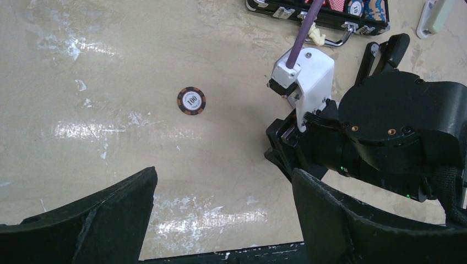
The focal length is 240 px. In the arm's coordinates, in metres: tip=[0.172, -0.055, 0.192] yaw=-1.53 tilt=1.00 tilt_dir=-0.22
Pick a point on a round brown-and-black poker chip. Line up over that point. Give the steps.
Round brown-and-black poker chip: at (192, 101)
Going straight down, the gripper lands at: (178, 165)
Offset right in the picture ≈ 0.015 m
Offset up in the picture ≈ 0.088 m
Picture right, in the arm's axes = (cos(yaw), sin(yaw)) = (cos(-1.53), sin(-1.53)) = (0.041, -0.999)
Picture up, in the arm's axes = (-sin(yaw), cos(yaw)) = (0.999, 0.041)
Move = offset right × picture right + offset up × picture up = 0.015 × (0.041, -0.999) + 0.088 × (0.999, 0.041) = (0.089, -0.011) m
Goal = tip + move = (0.172, -0.055) + (0.089, -0.011) = (0.261, -0.066) m
Distance to move = √(0.089² + (-0.011)²) = 0.090 m
Lined up before the move (within 0.02 m)? 0.090 ≥ 0.02, so no
